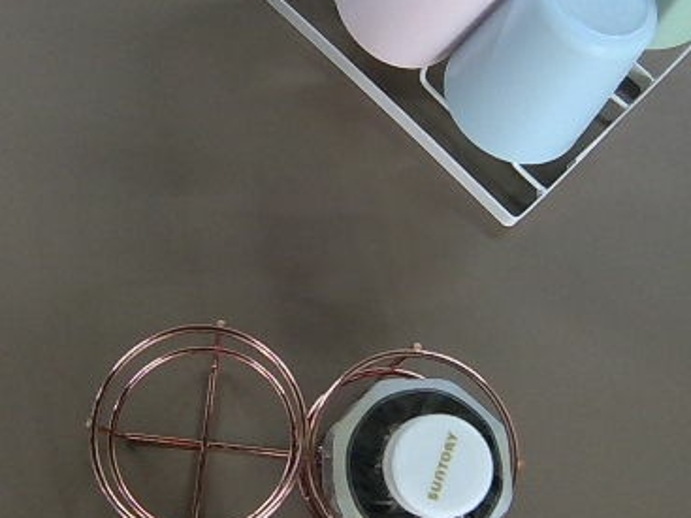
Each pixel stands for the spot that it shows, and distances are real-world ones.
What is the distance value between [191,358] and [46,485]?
3.82 inches

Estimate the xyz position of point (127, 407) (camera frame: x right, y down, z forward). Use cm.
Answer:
(-11.5, 7.8, 45.6)

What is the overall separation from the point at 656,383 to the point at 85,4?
395mm

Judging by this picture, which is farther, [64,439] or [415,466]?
[64,439]

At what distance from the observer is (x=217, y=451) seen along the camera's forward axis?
0.46 m

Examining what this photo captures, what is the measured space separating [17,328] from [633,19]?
34.9 cm

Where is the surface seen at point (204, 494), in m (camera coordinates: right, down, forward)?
(-0.073, 0.122, 0.450)

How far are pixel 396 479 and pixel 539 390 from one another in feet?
0.68

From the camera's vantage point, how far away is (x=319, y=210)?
1.639 feet

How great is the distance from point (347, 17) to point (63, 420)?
0.864 feet

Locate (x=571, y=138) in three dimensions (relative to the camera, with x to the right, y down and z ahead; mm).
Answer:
(123, -66, 484)

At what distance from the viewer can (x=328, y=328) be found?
0.48 meters

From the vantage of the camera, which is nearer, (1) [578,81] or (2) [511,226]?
(1) [578,81]

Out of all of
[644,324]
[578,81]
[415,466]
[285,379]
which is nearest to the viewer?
[415,466]

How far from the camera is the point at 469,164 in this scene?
0.52 m

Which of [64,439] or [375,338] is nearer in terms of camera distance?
[64,439]

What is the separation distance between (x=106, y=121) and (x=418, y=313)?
0.21 m

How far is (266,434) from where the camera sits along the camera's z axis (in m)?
0.46

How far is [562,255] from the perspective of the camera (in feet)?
1.69

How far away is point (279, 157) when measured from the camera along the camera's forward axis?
50.5cm

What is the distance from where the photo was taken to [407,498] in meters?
0.30

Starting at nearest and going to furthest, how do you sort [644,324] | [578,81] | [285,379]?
1. [578,81]
2. [285,379]
3. [644,324]

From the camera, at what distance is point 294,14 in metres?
0.53
